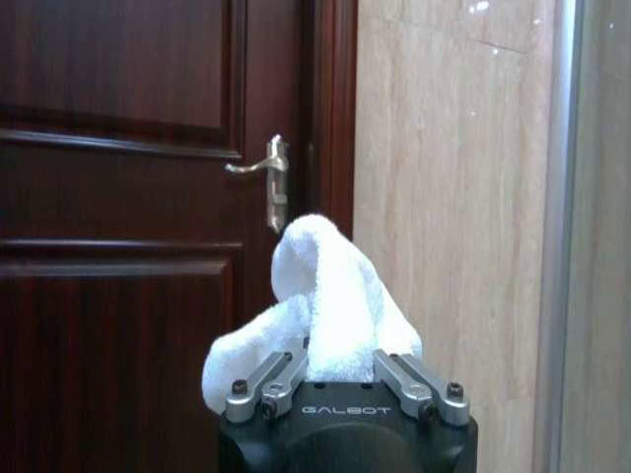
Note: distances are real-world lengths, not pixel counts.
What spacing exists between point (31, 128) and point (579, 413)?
117.6 centimetres

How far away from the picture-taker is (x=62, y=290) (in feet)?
1.89

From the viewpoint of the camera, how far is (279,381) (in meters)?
0.14

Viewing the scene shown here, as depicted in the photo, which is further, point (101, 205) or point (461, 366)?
point (461, 366)

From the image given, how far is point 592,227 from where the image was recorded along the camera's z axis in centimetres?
72.5

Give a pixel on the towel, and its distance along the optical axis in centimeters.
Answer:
(325, 311), 17.5 centimeters

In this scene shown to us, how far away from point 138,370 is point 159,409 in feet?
0.24

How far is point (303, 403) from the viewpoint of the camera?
5.58 inches

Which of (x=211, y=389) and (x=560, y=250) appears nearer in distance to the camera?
(x=211, y=389)

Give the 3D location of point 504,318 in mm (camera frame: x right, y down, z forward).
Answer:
(421, 136, 730)

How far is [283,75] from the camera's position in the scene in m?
0.66

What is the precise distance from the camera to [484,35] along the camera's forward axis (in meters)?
0.69

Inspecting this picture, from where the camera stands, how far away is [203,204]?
0.64 metres

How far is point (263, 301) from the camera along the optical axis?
26.41 inches

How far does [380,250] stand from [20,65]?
0.68m

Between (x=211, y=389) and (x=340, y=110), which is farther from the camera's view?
(x=340, y=110)

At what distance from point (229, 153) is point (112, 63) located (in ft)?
0.76

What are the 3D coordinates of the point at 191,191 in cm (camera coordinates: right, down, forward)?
(-25.0, -7.0, 62.8)
